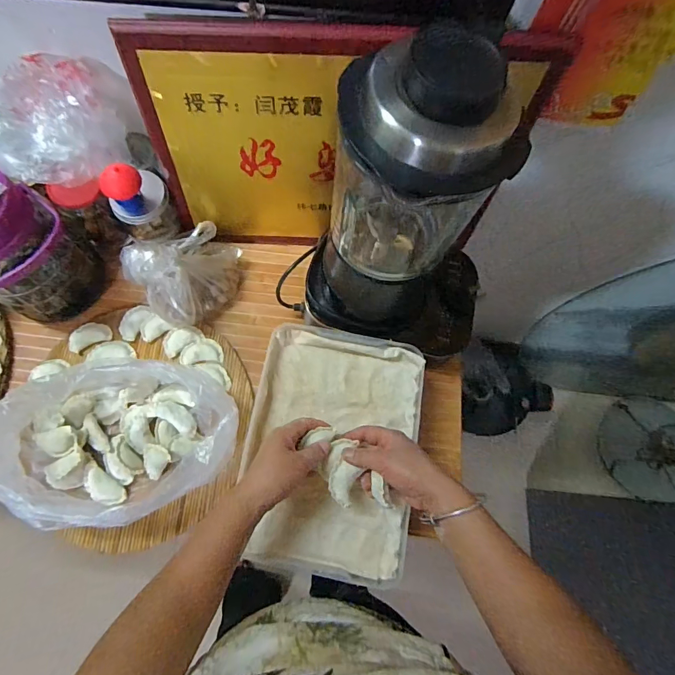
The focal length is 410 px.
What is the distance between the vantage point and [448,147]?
31.9 centimetres

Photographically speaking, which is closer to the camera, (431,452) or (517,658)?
(517,658)

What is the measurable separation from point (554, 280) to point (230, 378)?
860 mm

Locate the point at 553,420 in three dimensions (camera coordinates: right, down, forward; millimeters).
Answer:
(667, 258, 1358)

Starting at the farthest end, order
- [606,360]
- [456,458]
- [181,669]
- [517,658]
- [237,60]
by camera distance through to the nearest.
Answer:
[606,360], [456,458], [237,60], [517,658], [181,669]

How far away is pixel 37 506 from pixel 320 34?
2.123 ft

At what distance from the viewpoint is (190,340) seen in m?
0.64

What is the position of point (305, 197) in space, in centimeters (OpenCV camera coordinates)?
(-5.8, -23.9, 68.3)

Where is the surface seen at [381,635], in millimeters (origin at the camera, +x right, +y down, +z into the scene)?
(38, 276, 392)

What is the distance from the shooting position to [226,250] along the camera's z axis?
666mm

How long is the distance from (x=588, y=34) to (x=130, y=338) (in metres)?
0.70

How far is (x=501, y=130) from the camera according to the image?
315 millimetres

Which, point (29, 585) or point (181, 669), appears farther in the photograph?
point (29, 585)

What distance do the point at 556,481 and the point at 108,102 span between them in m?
1.51

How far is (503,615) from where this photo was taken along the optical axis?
391 millimetres

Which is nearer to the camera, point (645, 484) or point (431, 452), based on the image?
point (431, 452)

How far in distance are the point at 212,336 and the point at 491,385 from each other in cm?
85.3

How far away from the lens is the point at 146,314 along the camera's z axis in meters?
0.64

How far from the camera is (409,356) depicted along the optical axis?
23.00 inches

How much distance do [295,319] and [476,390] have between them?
0.75m

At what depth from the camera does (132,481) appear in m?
0.57

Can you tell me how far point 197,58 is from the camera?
0.43 metres

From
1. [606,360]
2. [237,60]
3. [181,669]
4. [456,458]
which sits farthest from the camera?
[606,360]
